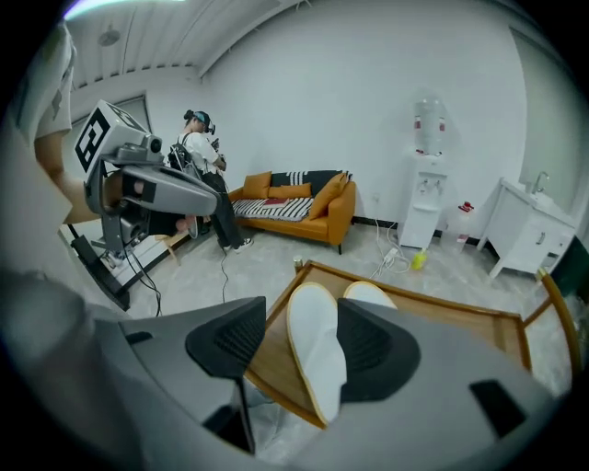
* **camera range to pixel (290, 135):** 146 centimeters
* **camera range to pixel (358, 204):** 154 centimeters
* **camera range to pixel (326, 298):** 27 centimeters
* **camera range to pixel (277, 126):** 146 centimeters
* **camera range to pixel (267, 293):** 106 centimeters
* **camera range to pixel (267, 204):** 156 centimeters
